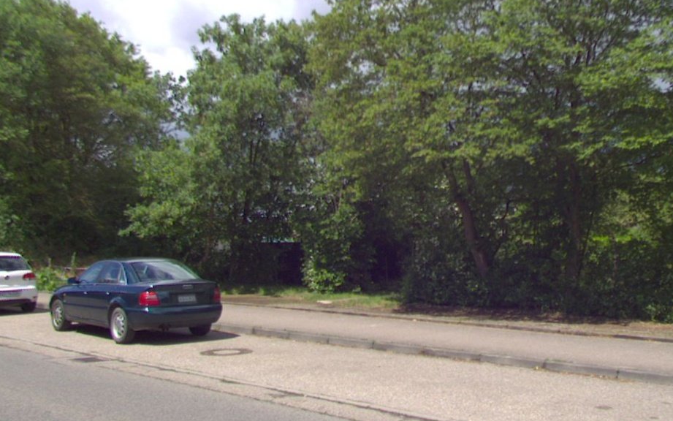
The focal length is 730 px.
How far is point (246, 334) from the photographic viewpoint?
13.4 meters

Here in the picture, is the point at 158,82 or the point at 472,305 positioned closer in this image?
the point at 472,305

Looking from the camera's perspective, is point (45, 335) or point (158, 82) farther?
point (158, 82)

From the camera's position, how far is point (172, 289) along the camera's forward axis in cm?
1234

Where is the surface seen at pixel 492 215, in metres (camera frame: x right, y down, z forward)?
(4.60, 0.14, 21.14)

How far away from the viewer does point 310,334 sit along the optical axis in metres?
12.4

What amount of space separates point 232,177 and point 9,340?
1431cm

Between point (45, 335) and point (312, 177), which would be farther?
point (312, 177)

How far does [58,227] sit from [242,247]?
7.26 metres

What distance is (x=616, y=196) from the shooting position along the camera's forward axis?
21.2 meters

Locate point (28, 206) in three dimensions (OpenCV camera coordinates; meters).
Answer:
(-12.06, -0.15, 29.69)

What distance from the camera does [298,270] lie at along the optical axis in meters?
33.9

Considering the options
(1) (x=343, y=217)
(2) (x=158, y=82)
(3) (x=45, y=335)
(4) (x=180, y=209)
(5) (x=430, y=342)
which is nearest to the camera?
(5) (x=430, y=342)

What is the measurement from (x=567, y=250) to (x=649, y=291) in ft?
8.38

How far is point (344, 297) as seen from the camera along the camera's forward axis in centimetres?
2658

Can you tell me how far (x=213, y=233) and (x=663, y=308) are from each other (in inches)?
705

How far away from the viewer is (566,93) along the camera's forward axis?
64.6 feet

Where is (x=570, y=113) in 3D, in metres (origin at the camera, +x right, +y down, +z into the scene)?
(6.43, -2.57, 19.66)

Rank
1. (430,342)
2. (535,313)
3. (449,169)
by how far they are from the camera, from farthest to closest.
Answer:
(449,169) > (535,313) > (430,342)

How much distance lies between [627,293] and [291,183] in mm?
14448

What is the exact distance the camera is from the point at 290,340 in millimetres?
12602

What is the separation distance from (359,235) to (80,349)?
17.0m

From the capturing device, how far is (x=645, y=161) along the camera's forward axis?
713 inches
